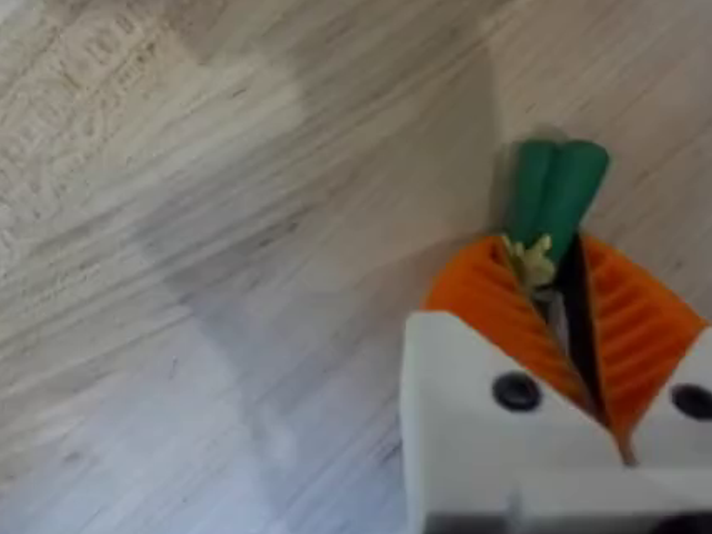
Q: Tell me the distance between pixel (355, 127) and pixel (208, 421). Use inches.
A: 4 in
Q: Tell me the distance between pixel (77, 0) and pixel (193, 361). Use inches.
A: 4 in
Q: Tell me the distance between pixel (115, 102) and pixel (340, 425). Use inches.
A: 5 in
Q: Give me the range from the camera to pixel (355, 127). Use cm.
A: 18 cm
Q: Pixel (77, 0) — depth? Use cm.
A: 16 cm
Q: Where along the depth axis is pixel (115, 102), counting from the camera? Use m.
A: 0.17 m
